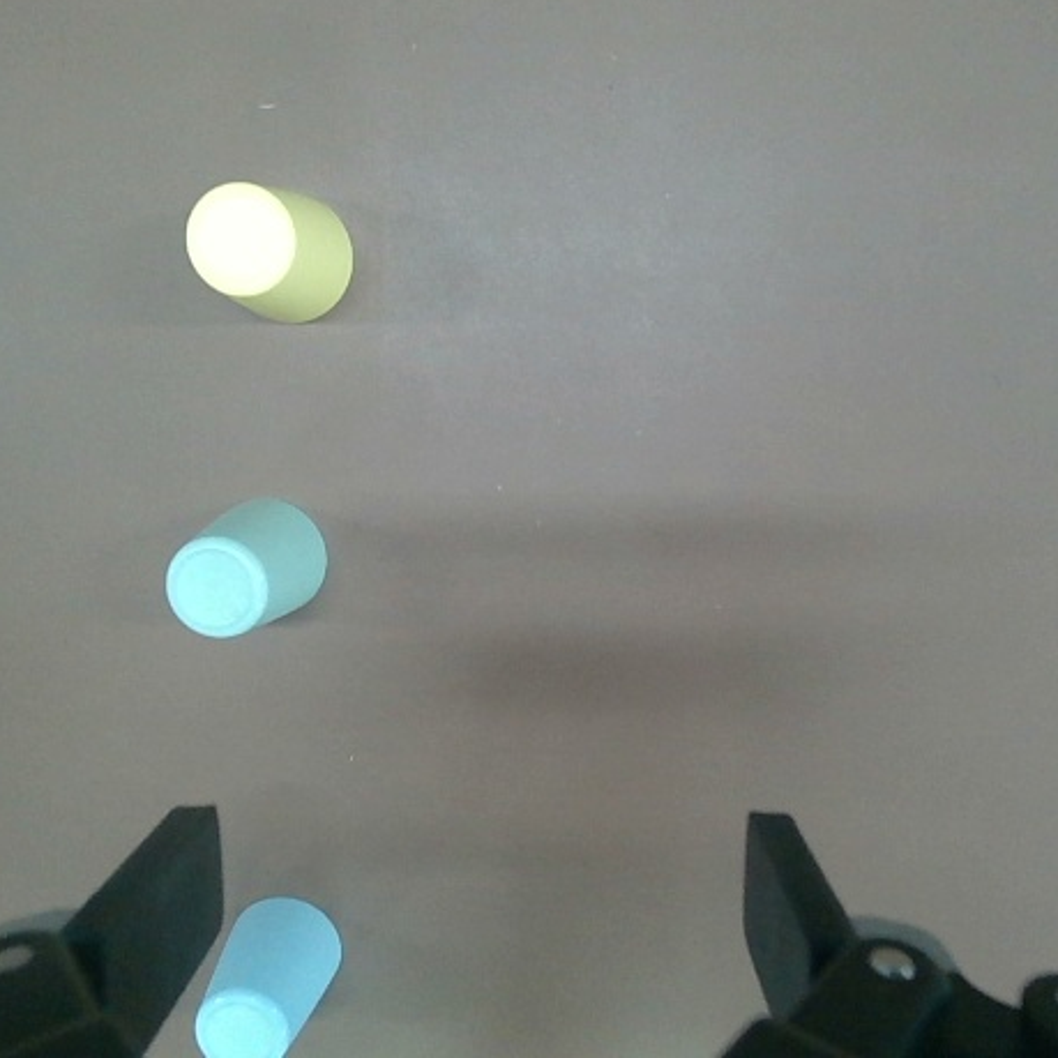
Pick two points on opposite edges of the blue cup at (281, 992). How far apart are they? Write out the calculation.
Real span ~ 6.7 cm
Endpoints: (220, 962), (315, 1009)
Apparent span = sqrt((315 - 220)**2 + (1009 - 962)**2) = 106 px
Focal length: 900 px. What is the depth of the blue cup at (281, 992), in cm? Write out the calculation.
Distance from the camera = focal length * real span / apparent span = 900 * 6.7 / 106 = 56.9 cm
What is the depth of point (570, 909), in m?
0.594
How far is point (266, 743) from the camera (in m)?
0.582
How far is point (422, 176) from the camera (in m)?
0.523
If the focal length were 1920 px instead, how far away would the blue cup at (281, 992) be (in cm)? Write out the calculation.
Distance from the camera = focal length * real span / apparent span = 1920 * 6.7 / 106 = 121.4 cm
